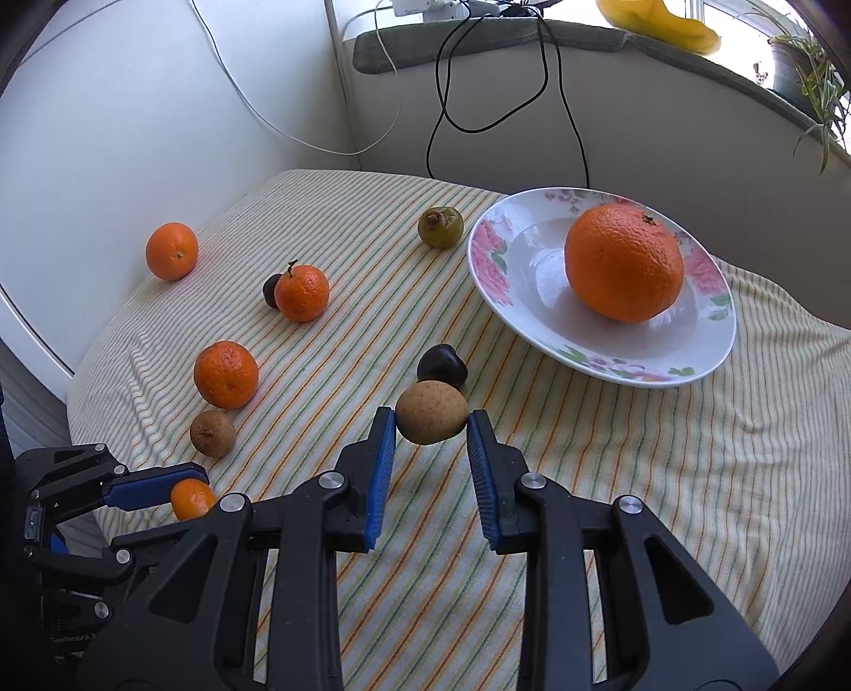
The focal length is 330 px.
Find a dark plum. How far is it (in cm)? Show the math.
Location: (442, 365)
Opposite edges: (419, 360), (467, 369)
Size in pixels = √((467 − 419)² + (369 − 360)²) = 49 px
Real size ≈ 2.4 cm
Distance = focal length × real size ÷ size in pixels = 330 × 2.4 ÷ 49 = 16.2 cm
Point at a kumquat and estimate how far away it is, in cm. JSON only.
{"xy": [193, 498], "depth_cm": 10.1}
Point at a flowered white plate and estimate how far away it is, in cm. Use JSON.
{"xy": [532, 319], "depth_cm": 16.0}
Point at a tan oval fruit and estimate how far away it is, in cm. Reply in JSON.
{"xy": [432, 413], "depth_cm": 11.4}
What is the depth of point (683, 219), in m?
0.337
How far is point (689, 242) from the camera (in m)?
0.175
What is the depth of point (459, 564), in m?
0.107
